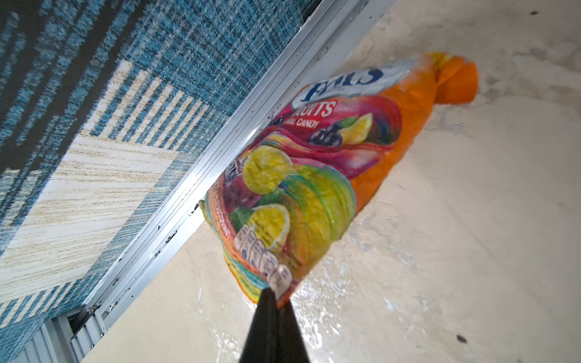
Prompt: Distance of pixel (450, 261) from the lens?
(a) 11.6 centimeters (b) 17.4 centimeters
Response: b

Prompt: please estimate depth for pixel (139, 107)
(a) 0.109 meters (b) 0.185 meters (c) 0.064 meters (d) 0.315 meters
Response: b

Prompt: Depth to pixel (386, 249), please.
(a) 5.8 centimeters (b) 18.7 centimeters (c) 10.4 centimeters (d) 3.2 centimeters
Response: b

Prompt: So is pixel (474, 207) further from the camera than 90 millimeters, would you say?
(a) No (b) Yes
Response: b

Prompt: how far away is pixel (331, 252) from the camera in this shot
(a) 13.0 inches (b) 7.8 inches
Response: b

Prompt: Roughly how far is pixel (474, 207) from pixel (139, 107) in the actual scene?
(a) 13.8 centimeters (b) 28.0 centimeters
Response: b

